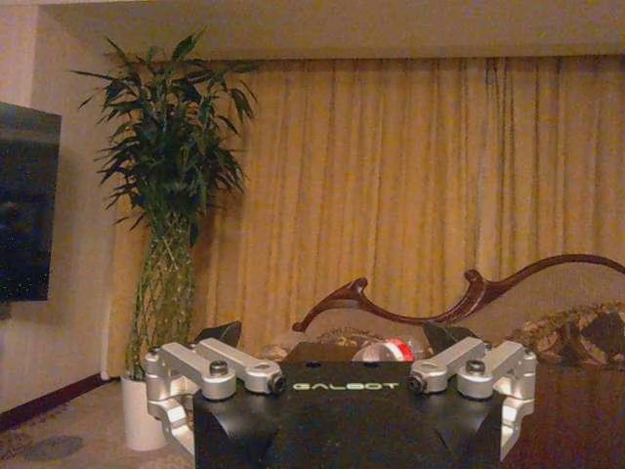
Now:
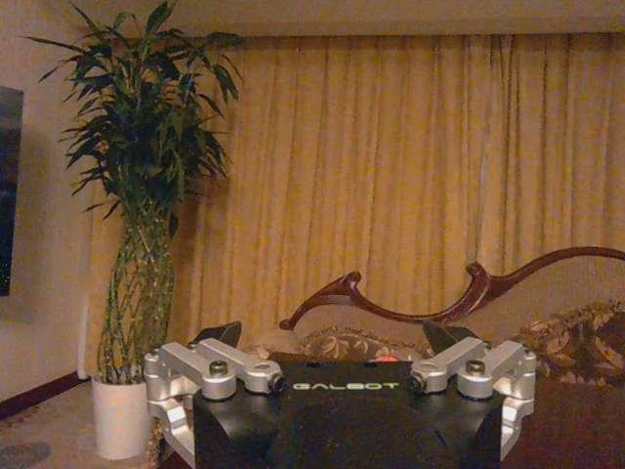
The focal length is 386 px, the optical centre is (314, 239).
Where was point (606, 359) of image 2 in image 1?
[590, 355]
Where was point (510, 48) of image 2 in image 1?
[504, 69]
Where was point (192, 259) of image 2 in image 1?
[209, 267]
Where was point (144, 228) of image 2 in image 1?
[168, 238]
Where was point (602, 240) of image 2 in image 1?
[590, 248]
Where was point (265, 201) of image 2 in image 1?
[276, 213]
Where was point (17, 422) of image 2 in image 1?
[50, 417]
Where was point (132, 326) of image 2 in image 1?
[156, 329]
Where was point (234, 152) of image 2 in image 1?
[249, 168]
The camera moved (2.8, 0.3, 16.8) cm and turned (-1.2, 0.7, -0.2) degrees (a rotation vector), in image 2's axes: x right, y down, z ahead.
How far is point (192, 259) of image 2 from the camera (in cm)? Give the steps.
In image 1: (209, 267)
Lens distortion: small
Corrected for the turn = (209, 267) rotated by (1.2, -0.7, 0.2) degrees = (204, 259)
Shift in x = 204 − 192 = 12 px
Pixels from centre = 204 − 314 = -110 px
Depth = (focal length × move right − pixels from centre × move ahead) ÷ shift = (386 × 2.8 − (-110) × 16.8) ÷ 12 = (1080.8 − (-1848)) ÷ 12 = 2928.8 ÷ 12 = 244.1 cm
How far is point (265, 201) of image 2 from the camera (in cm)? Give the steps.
In image 1: (276, 213)
Lens distortion: small
Corrected for the turn = (276, 213) rotated by (1.2, -0.7, 0.2) degrees = (271, 205)
Shift in x = 271 − 265 = 6 px, too small to triangulate
Depth ≈ 242.5 cm
